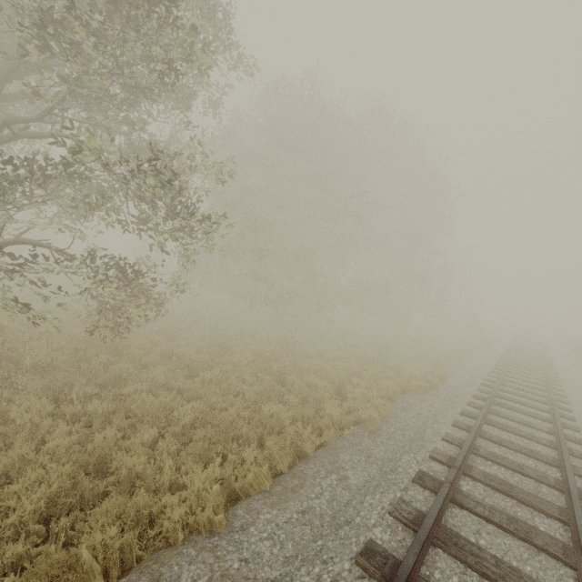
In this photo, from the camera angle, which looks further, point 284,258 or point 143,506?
point 284,258

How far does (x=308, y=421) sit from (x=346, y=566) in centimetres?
379

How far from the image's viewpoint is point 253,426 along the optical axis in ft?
21.0

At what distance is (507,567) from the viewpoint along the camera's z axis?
3369 millimetres

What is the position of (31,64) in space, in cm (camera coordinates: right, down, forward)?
(-675, -590, 756)

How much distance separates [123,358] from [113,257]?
292 centimetres

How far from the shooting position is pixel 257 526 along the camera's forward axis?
12.1 feet

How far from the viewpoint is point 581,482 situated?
545 centimetres

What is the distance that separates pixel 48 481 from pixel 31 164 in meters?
5.66

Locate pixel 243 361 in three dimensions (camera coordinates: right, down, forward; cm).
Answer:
(-164, 242, 1001)

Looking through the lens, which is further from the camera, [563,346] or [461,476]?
[563,346]

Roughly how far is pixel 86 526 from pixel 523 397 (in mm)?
12385

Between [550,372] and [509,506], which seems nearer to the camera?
[509,506]

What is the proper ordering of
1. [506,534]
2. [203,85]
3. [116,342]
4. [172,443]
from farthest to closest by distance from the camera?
[116,342], [203,85], [172,443], [506,534]

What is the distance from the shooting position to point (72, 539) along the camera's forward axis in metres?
3.67

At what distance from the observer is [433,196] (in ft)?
83.9

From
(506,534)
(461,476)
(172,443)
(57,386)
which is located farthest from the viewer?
(57,386)

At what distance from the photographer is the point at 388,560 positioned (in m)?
3.23

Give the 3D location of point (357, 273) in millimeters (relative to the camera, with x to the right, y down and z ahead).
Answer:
(6072, -1611, 26438)

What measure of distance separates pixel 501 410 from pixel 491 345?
17299 millimetres

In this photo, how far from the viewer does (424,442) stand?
6.10 meters

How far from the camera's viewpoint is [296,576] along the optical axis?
3.04m

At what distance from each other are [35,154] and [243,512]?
729cm
